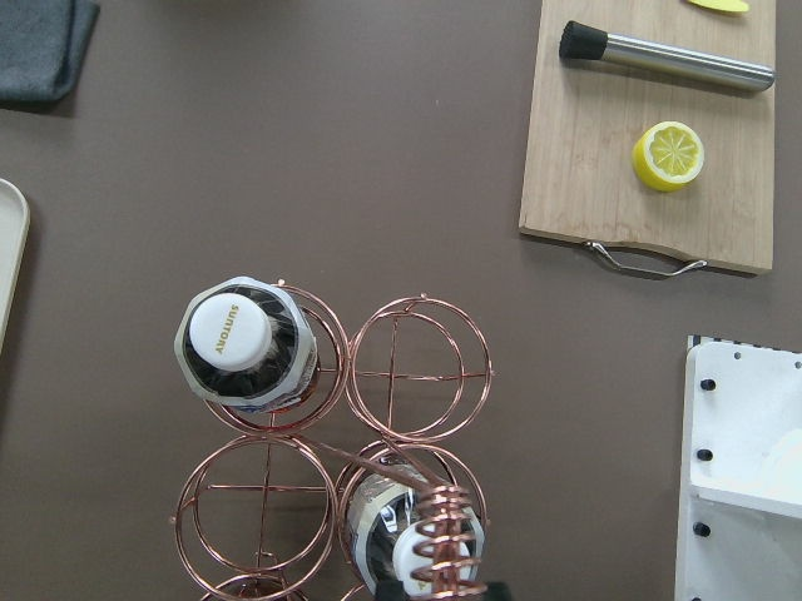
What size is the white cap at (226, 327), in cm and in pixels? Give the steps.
Physical span: about 3.7 cm
Opposite edges: (201, 303), (259, 360)
Apparent span = sqrt((259 - 201)^2 + (360 - 303)^2) = 81 px
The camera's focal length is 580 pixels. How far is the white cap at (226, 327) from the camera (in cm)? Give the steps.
Distance from the camera = focal length * physical span / apparent span = 580 * 3.7 / 81 = 26.5 cm
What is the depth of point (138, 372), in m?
0.471
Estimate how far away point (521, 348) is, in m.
0.504
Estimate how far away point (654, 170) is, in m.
0.507
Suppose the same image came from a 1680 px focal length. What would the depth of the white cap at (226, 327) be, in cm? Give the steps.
Distance from the camera = focal length * physical span / apparent span = 1680 * 3.7 / 81 = 76.7 cm
